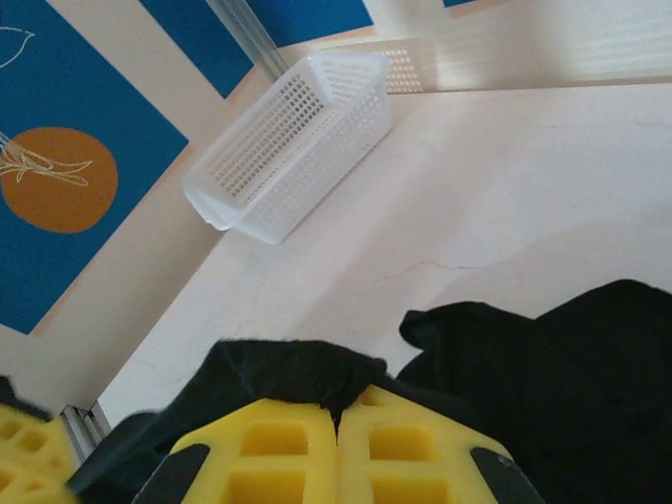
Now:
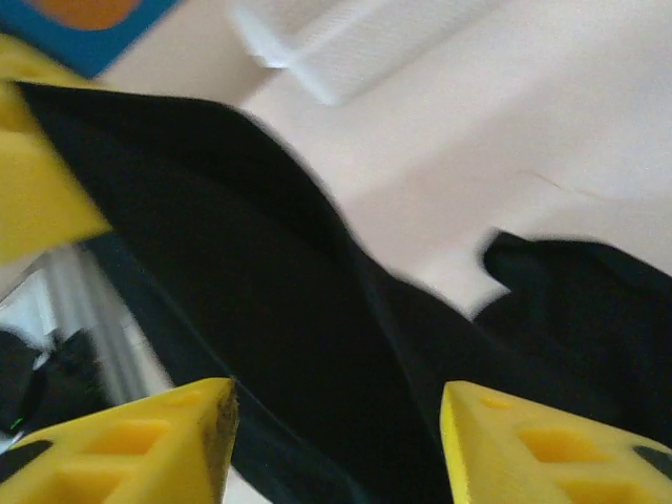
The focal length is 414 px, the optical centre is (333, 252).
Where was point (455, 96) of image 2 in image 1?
[363, 217]
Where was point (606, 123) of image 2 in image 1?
[465, 214]
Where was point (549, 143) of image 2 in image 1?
[432, 237]
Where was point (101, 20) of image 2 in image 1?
[85, 223]
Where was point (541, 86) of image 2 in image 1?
[419, 198]
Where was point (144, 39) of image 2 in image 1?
[120, 228]
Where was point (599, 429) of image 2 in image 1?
on the gripper
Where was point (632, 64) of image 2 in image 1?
[472, 171]
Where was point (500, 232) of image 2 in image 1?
[409, 311]
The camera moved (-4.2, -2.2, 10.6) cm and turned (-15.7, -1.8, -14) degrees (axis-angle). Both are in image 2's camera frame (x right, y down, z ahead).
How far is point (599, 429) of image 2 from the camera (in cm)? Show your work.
Match in image 1: it moves with the camera, so can't triangulate
Depth by eye ≈ 6.9 cm
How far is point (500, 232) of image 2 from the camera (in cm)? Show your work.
Match in image 1: (409, 311)
Lens distortion: small
With the camera's turn undone = (409, 311) rotated by (15.7, 1.8, 14) degrees = (419, 216)
Shift in x = 419 - 500 = -81 px
Pixels from centre = 419 - 333 = 86 px
Depth = (focal length × move right - pixels from centre × move ahead) / shift = (414 × (-4.2) - 86 × 10.6) / (-81) = (-1738.8 - 911.6) / (-81) = -2650.4 / (-81) = 32.7 cm
